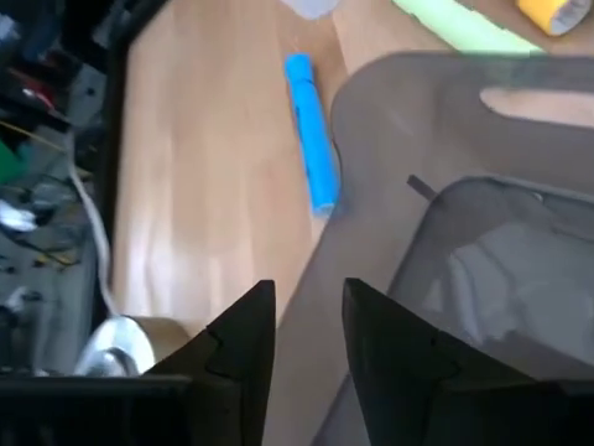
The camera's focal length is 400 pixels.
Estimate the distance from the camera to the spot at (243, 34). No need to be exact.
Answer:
Depth: 0.36 meters.
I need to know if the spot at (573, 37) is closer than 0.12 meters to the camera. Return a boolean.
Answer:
false
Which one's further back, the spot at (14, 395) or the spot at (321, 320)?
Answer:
The spot at (321, 320), I'd say.
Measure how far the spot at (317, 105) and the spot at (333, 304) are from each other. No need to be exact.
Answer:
~0.12 meters
